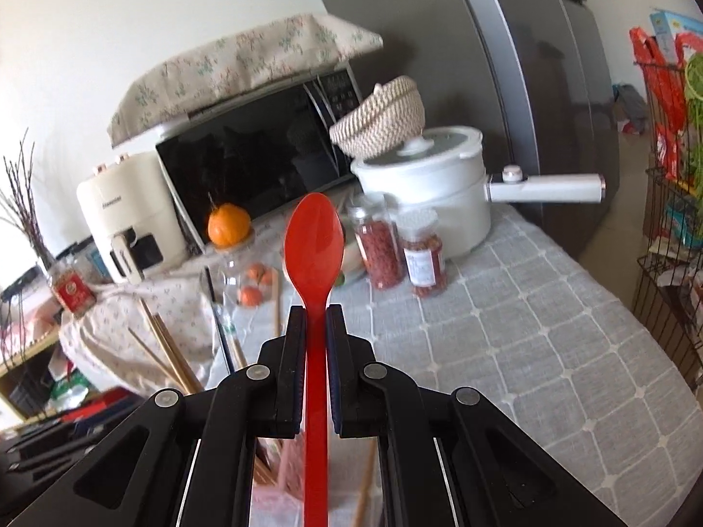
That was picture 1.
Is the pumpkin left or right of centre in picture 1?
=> left
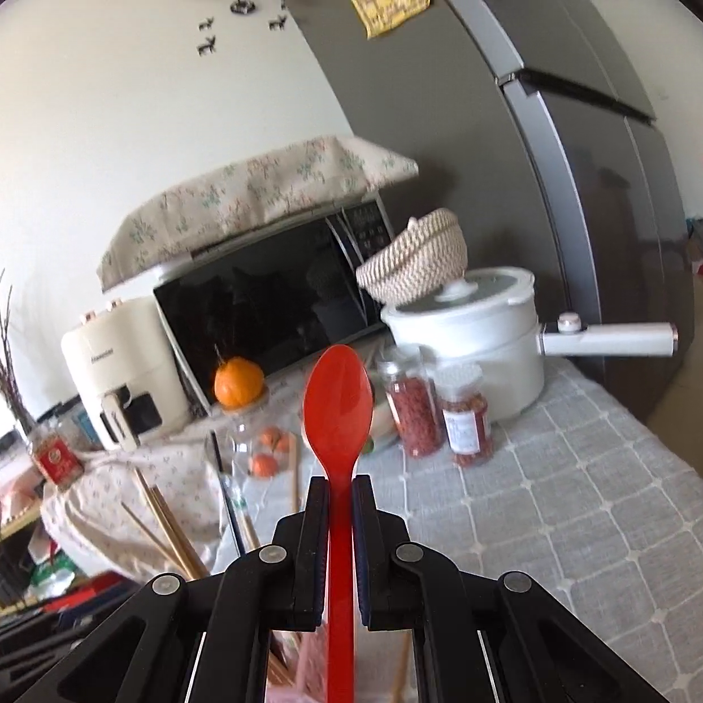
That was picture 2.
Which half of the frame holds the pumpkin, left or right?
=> left
